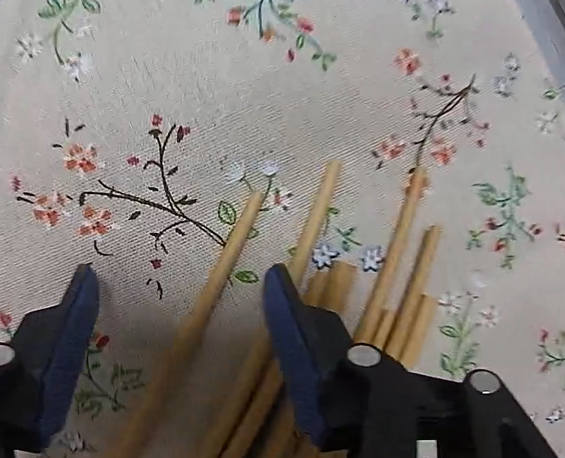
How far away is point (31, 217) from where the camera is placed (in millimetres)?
114

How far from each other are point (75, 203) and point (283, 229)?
0.216 ft

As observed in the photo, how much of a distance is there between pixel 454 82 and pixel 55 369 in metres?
0.16

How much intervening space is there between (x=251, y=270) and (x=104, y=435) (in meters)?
0.08

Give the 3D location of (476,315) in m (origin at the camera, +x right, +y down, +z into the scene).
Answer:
(0.079, 0.036, 0.155)

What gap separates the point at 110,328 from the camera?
124 millimetres

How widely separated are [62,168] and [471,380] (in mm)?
124

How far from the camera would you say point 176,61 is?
0.12 metres

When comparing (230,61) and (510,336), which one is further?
(510,336)

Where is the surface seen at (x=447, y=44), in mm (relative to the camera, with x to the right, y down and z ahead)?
(70, -69, 149)

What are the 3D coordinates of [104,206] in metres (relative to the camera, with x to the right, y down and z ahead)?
(-0.054, -0.006, 0.121)

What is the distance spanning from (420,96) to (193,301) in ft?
0.35

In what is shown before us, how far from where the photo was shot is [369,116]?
0.460 ft

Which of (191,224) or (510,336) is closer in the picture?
(191,224)

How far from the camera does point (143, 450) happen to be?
127 mm

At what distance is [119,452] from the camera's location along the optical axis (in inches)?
4.84

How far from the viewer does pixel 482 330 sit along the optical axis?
0.15 meters

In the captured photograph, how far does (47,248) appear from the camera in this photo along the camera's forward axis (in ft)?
0.38

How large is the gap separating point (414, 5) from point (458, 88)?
3.6cm

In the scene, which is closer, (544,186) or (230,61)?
(230,61)

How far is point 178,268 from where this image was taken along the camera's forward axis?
128mm
